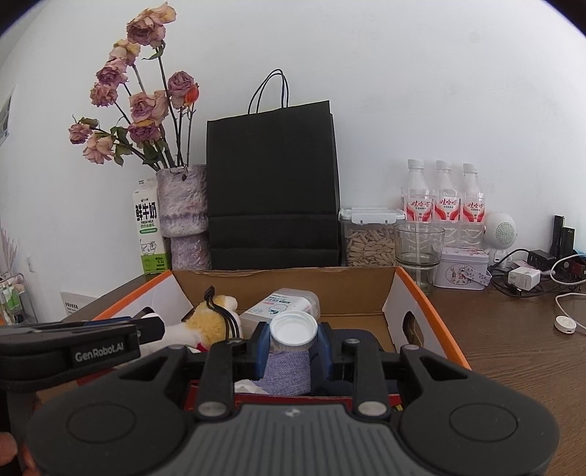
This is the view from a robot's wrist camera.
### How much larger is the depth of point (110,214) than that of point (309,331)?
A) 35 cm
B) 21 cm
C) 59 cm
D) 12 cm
C) 59 cm

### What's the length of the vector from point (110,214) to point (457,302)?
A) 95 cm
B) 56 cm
A) 95 cm

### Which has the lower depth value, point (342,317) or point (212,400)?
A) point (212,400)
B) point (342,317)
A) point (212,400)

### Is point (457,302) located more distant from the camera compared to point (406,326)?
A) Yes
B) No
A) Yes

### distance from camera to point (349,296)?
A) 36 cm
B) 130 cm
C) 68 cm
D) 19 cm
A) 36 cm

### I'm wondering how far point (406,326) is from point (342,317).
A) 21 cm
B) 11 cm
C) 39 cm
B) 11 cm

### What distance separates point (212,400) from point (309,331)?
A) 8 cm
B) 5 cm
A) 8 cm

